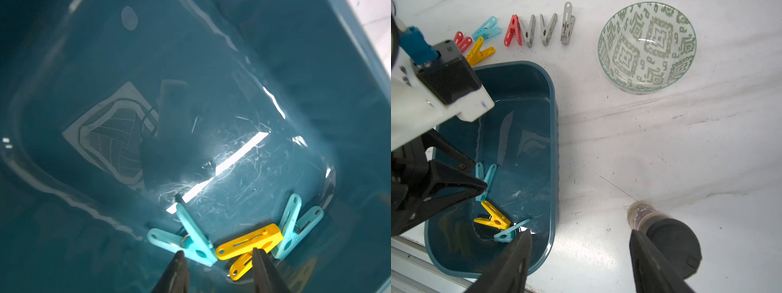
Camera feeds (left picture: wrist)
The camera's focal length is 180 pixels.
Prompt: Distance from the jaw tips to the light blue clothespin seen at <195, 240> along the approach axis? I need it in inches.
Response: 1.4 inches

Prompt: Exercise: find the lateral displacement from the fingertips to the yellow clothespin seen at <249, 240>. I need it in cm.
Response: 2.9 centimeters to the right

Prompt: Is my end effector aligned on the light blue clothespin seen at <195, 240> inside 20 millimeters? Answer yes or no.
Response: no

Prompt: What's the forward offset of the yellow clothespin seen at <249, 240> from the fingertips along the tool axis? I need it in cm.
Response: 4.8 centimeters

